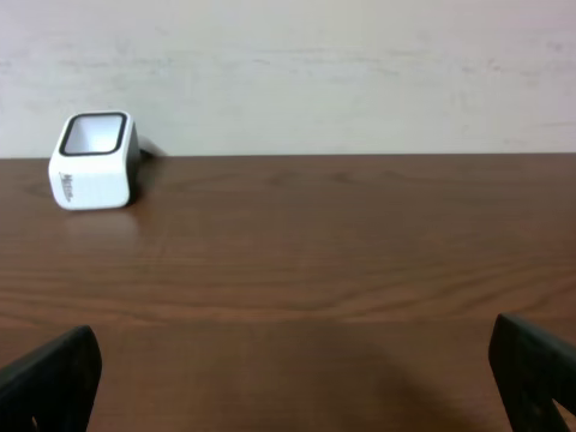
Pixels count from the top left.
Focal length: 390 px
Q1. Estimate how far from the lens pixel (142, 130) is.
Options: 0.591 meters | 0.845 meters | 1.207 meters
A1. 0.591 meters

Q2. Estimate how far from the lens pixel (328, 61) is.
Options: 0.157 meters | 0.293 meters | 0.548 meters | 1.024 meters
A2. 0.548 meters

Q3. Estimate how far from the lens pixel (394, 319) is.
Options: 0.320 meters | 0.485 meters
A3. 0.320 meters

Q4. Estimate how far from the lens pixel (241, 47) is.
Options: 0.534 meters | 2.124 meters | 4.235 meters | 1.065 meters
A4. 0.534 meters

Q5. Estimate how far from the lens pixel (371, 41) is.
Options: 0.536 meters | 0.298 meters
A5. 0.536 meters

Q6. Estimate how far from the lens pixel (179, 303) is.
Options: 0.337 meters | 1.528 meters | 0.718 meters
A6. 0.337 meters

